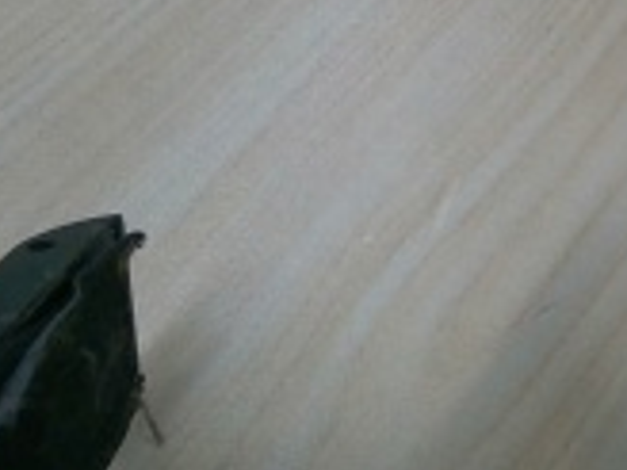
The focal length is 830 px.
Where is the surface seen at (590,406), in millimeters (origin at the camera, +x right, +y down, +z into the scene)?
(40, 25, 117)

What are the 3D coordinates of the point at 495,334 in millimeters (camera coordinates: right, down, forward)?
(27, 14, 120)

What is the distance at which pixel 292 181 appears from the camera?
0.421 ft

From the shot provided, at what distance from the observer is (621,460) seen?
11.4 centimetres

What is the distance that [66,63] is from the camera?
13.5 cm

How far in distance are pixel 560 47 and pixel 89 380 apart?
0.316 feet

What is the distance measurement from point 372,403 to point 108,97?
0.063 metres

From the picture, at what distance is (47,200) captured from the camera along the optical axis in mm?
126

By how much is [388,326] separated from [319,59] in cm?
4.6

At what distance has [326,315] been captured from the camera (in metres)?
0.121

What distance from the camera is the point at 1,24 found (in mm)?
137

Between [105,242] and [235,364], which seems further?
[235,364]

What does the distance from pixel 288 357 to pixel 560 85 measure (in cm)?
6.4

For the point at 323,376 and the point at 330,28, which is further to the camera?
the point at 330,28

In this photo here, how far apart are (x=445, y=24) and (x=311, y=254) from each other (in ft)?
0.156

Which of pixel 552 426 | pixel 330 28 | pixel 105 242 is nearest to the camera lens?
pixel 105 242

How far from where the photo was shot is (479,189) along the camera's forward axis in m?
0.129

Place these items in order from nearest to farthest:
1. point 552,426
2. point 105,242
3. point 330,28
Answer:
point 105,242 < point 552,426 < point 330,28

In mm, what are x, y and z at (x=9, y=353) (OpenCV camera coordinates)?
(-25, 10, 71)

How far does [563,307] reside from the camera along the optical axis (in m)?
0.122

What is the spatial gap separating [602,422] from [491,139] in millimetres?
47

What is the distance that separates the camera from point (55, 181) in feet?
0.418

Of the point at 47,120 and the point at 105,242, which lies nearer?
the point at 105,242
